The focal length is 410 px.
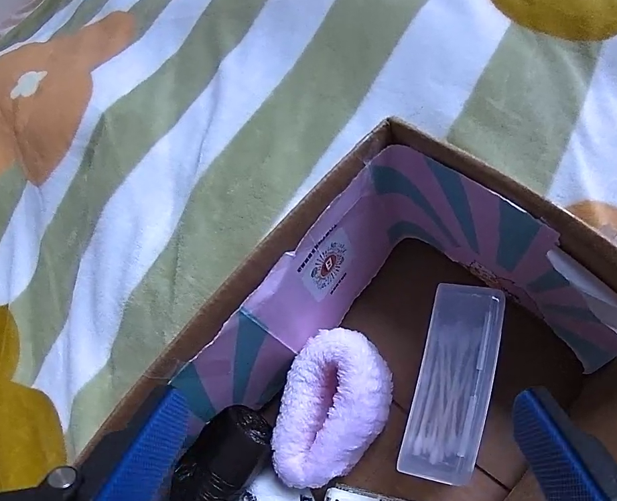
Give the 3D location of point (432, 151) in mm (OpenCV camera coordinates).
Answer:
(49, -40, 156)

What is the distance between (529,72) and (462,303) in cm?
18.4

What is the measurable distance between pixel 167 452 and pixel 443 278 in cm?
17.0

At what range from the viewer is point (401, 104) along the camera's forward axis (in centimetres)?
25.9

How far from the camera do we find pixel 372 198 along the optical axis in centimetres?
18.2

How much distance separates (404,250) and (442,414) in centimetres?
10.4

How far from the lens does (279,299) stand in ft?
0.545

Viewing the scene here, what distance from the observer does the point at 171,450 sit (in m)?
0.099

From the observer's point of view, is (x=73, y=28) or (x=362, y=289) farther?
(x=73, y=28)

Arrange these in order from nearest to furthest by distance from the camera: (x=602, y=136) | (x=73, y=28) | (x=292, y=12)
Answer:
(x=602, y=136) → (x=292, y=12) → (x=73, y=28)

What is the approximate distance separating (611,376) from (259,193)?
23.3 cm

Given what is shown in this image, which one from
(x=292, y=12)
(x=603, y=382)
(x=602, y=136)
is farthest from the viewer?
(x=292, y=12)

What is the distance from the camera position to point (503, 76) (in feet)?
0.786

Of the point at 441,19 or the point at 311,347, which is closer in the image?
the point at 311,347

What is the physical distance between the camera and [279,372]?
0.649 ft

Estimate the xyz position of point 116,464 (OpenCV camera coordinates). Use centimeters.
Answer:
(-4.4, 4.7, 7.6)

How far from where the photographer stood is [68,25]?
437 mm

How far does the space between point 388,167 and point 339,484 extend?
0.526ft

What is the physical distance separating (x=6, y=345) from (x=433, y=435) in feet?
1.212

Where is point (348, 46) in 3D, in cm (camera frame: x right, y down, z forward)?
(2.8, -15.6, 28.6)

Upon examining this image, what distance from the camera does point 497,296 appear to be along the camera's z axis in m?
0.161

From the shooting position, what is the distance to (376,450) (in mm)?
197

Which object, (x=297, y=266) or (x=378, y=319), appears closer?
(x=297, y=266)
